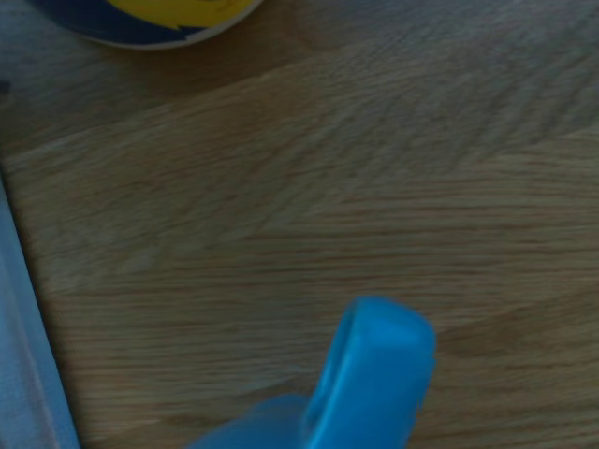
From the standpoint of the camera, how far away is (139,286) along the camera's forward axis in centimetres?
19.6

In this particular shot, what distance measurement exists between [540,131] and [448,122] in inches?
1.22

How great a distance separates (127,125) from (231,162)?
38mm

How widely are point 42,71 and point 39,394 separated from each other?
0.366ft

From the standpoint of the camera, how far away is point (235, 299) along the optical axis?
7.69 inches

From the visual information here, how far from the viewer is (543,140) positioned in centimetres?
19.3

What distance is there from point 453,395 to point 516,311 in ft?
0.12

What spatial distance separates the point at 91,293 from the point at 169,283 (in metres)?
0.03

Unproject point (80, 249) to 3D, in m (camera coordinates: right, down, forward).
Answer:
(-0.079, 0.007, 0.197)

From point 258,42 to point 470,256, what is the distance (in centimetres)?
10.4

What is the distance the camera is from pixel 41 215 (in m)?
0.20

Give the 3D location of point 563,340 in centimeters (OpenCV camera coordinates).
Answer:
(8.7, 3.8, 19.2)

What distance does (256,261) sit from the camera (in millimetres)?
195

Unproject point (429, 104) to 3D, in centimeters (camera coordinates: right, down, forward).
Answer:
(4.2, -4.3, 19.4)

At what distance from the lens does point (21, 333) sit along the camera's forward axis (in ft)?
0.64

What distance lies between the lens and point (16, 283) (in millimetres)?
194

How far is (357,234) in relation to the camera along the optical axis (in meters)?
0.19

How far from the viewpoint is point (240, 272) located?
0.20 metres
